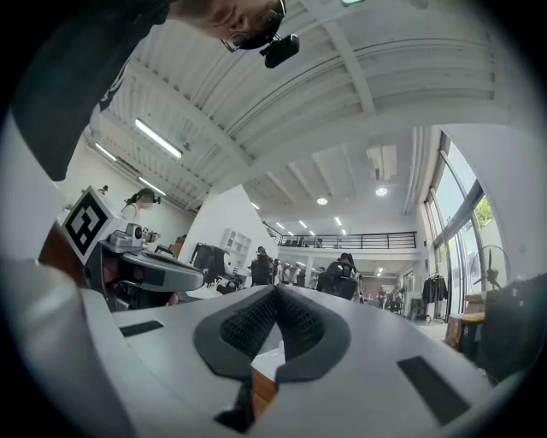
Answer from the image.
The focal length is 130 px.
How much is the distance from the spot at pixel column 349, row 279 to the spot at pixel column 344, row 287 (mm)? about 107 millimeters
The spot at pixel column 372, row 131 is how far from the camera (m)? about 1.217 meters
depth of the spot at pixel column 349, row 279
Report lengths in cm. about 136.9 centimeters
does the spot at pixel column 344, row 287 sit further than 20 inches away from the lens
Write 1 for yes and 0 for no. 1
